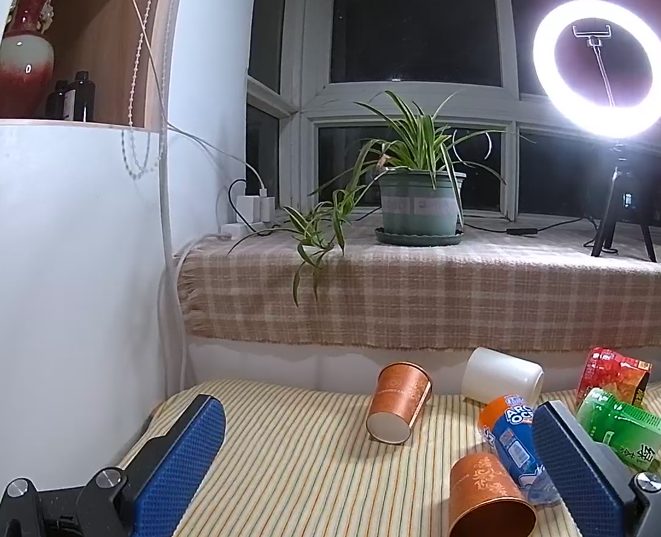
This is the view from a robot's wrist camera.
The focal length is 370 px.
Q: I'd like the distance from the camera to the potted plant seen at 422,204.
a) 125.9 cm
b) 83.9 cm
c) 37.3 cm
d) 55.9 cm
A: d)
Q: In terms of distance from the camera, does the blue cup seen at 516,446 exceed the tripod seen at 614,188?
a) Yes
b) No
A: b)
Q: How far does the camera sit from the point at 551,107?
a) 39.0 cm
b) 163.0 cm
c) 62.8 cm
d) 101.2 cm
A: d)
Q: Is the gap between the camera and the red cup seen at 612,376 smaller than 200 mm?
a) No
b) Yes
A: a)
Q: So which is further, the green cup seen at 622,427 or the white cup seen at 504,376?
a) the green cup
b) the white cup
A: b)
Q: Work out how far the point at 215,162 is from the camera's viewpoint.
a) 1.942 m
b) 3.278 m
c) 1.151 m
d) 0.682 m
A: d)
